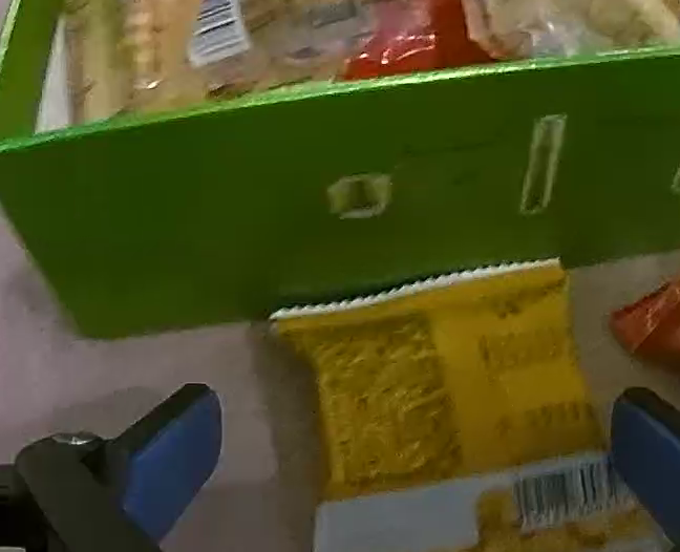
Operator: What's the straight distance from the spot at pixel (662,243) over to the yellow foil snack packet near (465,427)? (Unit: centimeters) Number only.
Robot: 7.3
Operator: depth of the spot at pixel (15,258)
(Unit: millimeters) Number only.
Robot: 204
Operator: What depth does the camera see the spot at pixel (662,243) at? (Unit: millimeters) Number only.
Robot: 184
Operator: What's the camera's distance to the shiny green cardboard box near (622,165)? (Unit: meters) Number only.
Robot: 0.158
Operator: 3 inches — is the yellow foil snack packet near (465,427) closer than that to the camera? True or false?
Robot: false
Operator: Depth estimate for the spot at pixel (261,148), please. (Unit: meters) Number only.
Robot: 0.141
